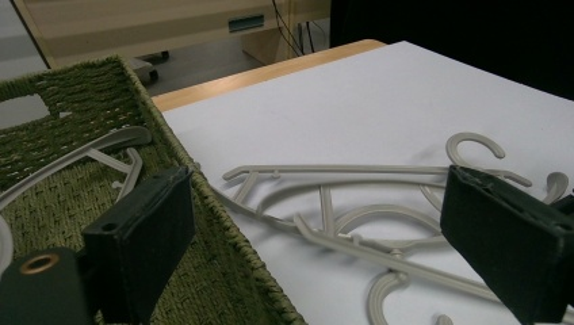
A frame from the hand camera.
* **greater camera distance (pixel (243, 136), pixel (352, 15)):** pixel (352, 15)
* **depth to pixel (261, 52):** 6.7 feet
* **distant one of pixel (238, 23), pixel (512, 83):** pixel (238, 23)
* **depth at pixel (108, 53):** 4.2 feet
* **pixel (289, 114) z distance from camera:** 1.5 feet
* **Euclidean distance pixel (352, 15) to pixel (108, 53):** 3.7 feet
